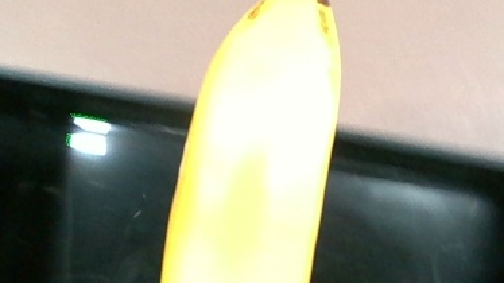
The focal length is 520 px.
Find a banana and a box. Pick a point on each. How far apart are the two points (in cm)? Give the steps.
Banana: pixel (251, 210), depth ≈ 11.6 cm
Box: pixel (466, 263), depth ≈ 30.3 cm
Gap across the image ≈ 13.3 cm
Depth gap = 30.3 - 11.6 = 18.7 cm
Total distance = √(gap across the image² + depth gap²) = √(13.3² + 18.7²) = 22.9 cm
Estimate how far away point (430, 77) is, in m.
0.31
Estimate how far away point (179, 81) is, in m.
0.31
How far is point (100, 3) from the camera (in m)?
0.31
